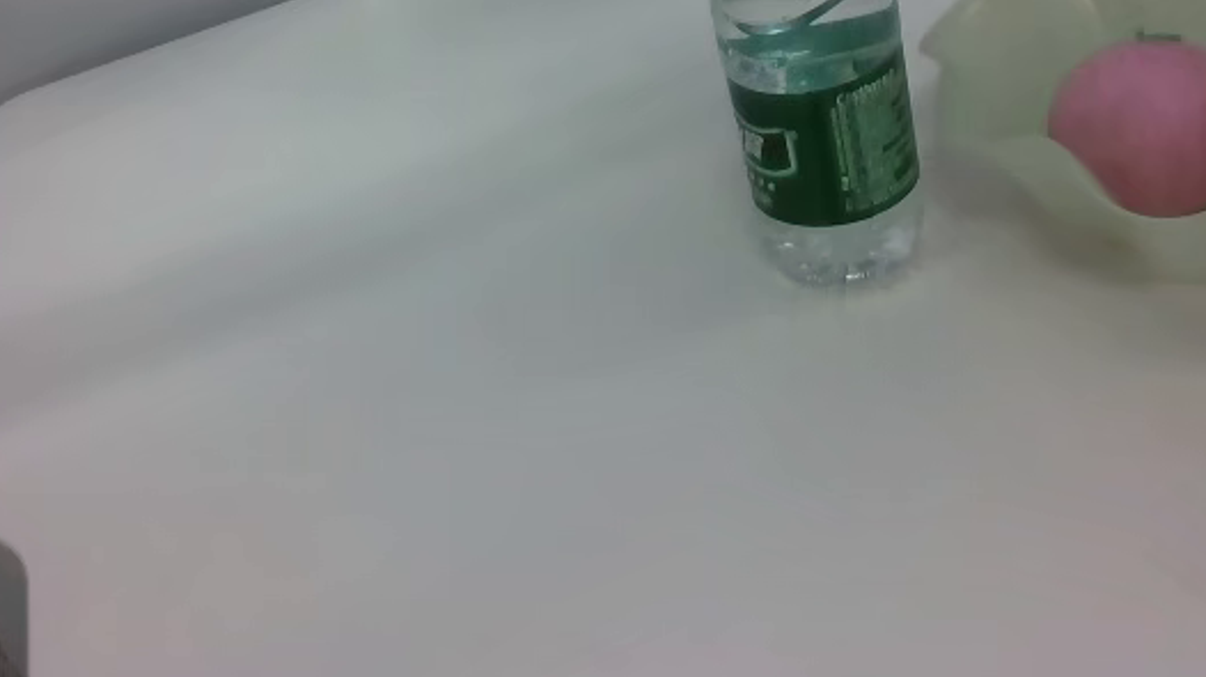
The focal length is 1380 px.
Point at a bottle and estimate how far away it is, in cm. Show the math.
Pixel: (803, 5)
Opposite edges: (718, 35), (894, 5)
Size in pixels = √((894 - 718)² + (35 - 5)²) = 179 px
Actual size ≈ 5.8 cm
Depth = focal length · actual size / size in pixels = 1380 · 5.8 / 179 = 44.7 cm
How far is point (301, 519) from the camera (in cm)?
45.3
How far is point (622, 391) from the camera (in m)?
0.471
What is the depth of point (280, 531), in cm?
45.0
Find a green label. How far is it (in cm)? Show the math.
Pixel: (828, 154)
Opposite edges: (745, 162), (911, 128)
Size in pixels = √((911 - 745)² + (162 - 128)²) = 169 px
Actual size ≈ 5.8 cm
Depth = focal length · actual size / size in pixels = 1380 · 5.8 / 169 = 47.4 cm
